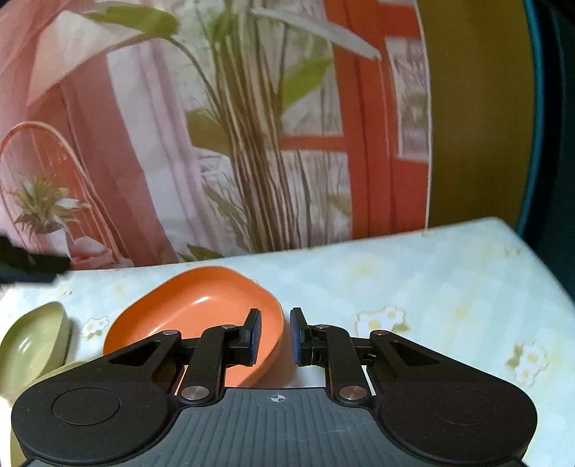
> At what distance from the camera does the spot at (x=233, y=224) appear (metres)? Round it. Leave out the unit.
0.38
> At what distance from the camera does the spot at (x=291, y=266) appear (metres)? Round it. Leave out the unit.
0.30
> At what distance from the camera does the spot at (x=205, y=355) appear (metres)? Round it. Leave out the unit.
0.07
